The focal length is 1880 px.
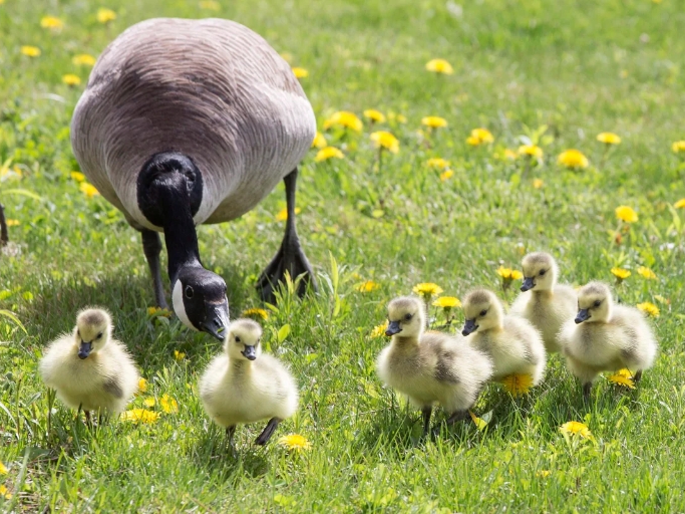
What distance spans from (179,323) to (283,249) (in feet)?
6.40

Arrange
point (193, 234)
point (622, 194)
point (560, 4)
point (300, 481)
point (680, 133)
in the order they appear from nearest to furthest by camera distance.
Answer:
point (300, 481), point (193, 234), point (622, 194), point (680, 133), point (560, 4)

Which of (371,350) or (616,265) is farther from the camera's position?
(616,265)

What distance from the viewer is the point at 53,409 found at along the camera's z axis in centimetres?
811

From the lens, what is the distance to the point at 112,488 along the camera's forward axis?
688 cm

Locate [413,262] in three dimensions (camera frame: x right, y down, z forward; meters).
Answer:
(0.45, 0.03, 11.91)

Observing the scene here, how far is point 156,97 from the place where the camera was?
10087mm

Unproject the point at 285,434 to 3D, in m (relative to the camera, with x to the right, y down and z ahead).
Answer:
(-0.25, 0.76, 8.09)

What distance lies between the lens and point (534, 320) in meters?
9.34

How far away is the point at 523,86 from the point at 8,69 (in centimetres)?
536

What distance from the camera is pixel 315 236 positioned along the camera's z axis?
12.8 m

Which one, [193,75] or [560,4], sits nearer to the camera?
[193,75]

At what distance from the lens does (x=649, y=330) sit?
8.88m

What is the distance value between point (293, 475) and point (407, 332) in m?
0.86

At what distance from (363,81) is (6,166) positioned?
7.15 m

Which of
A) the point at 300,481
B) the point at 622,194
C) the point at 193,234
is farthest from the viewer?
the point at 622,194

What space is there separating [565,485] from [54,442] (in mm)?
2102

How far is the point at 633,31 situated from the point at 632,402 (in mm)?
14918

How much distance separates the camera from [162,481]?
23.0 feet

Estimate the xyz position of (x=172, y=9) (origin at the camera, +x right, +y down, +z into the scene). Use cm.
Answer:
(-193, -280, 2135)

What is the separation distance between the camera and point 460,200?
540 inches

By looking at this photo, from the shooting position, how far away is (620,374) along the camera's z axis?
8724 millimetres

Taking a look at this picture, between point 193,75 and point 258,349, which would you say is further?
point 193,75
